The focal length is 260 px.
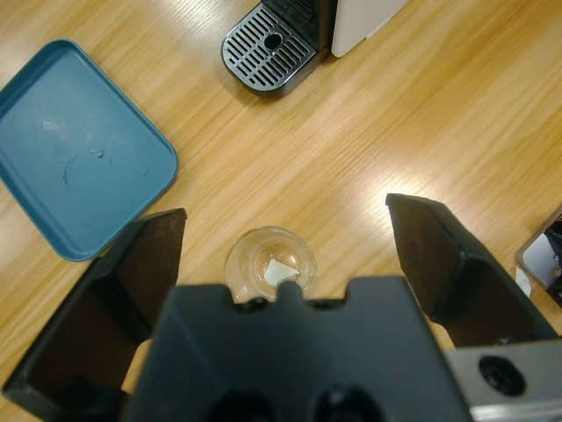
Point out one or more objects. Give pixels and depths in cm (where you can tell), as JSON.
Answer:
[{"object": "blue tray", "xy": [75, 149], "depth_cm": 29.2}, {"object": "clear empty-looking glass", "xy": [270, 268]}]

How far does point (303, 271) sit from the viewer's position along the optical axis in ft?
0.88

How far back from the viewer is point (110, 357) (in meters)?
0.07

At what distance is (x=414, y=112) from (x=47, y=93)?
16.52 inches

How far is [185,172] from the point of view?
0.28 m

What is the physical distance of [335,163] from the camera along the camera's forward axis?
27.5cm

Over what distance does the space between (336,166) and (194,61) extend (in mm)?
200

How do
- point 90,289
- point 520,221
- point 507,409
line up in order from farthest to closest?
1. point 520,221
2. point 90,289
3. point 507,409

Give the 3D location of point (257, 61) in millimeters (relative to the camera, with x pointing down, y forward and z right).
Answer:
(-168, 263, -29)

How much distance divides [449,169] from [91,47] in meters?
0.43

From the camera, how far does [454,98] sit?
27.3 cm

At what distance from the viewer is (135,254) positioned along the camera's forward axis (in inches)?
3.28

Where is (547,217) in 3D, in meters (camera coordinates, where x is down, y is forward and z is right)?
(-0.011, 0.259, 0.265)

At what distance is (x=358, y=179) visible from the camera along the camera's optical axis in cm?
27.3

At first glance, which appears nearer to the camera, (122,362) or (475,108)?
(122,362)

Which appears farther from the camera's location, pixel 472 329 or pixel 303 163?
pixel 303 163

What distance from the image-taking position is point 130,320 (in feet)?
0.27

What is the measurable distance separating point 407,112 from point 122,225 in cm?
32.6
